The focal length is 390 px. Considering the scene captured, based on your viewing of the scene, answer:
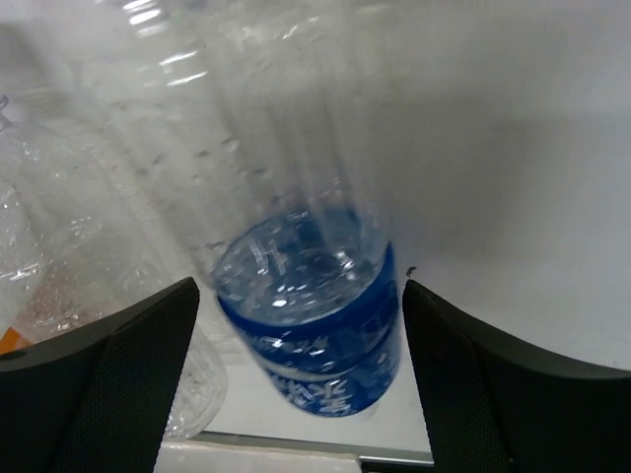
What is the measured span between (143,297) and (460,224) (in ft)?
0.583

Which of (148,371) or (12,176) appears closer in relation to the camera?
(148,371)

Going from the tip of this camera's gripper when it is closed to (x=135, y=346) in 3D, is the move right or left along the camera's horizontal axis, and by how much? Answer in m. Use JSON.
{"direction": "left", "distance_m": 0.041}

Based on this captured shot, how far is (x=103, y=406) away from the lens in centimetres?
8.6

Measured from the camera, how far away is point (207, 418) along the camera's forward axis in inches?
14.02

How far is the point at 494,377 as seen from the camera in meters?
0.071

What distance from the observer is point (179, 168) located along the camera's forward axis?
15.3 cm

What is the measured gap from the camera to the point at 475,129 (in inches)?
4.88

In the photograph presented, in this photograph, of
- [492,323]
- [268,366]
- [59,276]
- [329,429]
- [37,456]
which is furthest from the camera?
[329,429]

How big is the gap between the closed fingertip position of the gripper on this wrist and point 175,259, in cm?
7.9

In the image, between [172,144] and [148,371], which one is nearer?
[148,371]

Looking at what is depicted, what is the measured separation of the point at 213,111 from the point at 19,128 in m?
0.084

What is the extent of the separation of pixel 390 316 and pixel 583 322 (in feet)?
0.365

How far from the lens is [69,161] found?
0.159 meters

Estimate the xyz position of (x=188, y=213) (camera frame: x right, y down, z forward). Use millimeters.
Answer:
(-56, -13, 171)

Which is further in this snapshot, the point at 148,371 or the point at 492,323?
the point at 492,323

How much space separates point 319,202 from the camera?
0.155 meters

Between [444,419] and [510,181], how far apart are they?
0.084 m

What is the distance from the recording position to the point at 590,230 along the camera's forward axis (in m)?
0.144

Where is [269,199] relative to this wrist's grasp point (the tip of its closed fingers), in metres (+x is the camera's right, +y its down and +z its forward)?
(-0.013, -0.034, 0.009)

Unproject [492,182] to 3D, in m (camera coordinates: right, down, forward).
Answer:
(0.063, -0.021, 0.137)

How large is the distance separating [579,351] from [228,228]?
0.189m

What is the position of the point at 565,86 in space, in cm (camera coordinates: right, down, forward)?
(7.2, -4.5, 11.1)

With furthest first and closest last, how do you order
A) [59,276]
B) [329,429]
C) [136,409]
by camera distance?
[329,429] → [59,276] → [136,409]

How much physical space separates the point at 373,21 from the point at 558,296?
0.142m

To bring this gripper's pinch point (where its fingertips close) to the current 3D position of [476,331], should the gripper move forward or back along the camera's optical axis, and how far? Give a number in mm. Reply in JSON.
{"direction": "back", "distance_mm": 57}

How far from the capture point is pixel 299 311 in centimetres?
12.3
